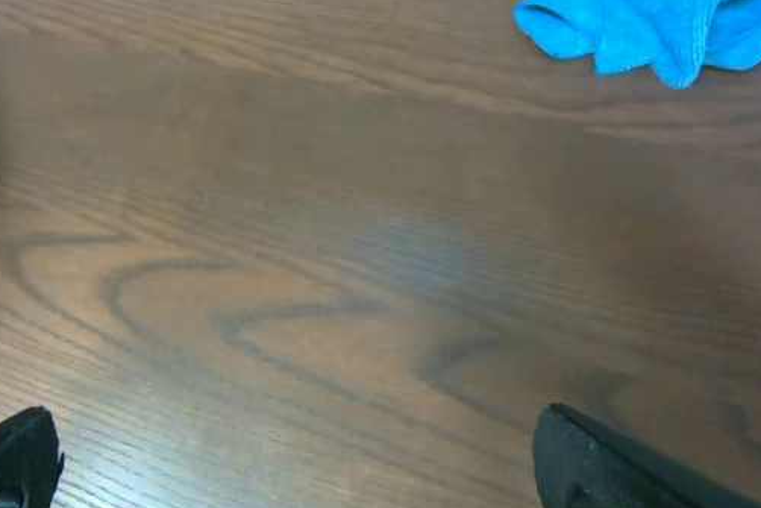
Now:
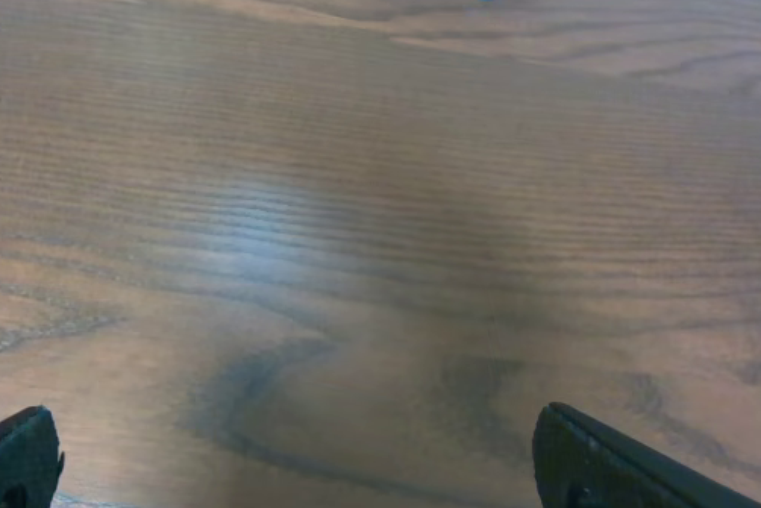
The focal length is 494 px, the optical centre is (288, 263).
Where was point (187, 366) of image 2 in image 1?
[417, 340]
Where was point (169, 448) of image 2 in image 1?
[405, 382]
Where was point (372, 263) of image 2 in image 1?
[540, 296]
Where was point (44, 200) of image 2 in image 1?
[341, 232]
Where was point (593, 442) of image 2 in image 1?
on the gripper
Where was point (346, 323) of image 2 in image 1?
[516, 332]
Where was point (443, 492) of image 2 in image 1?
hidden
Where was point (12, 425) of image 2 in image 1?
on the gripper
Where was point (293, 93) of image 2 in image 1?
[501, 170]
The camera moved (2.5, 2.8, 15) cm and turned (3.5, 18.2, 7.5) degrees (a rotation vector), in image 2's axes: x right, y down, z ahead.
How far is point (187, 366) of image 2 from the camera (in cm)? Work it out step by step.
Same point in image 1: (417, 340)
Lens distortion: small
Without the rotation = (417, 340) rotated by (-3.5, -18.2, -7.5) degrees = (269, 361)
Shift in x = 269 − 187 = 82 px
Pixels from centre = 269 − 288 = -19 px
Depth = (focal length × move right − pixels from centre × move ahead) ÷ shift = (494 × 2.5 − (-19) × 15) ÷ 82 = (1235 − (-285)) ÷ 82 = 1520 ÷ 82 = 18.5 cm
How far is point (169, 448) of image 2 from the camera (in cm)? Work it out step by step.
Same point in image 1: (405, 382)
Lens distortion: small
Without the rotation = (405, 382) rotated by (-3.5, -18.2, -7.5) degrees = (263, 405)
Shift in x = 263 − 169 = 94 px
Pixels from centre = 263 − 288 = -25 px
Depth = (focal length × move right − pixels from centre × move ahead) ÷ shift = (494 × 2.5 − (-25) × 15) ÷ 94 = (1235 − (-375)) ÷ 94 = 1610 ÷ 94 = 17.1 cm
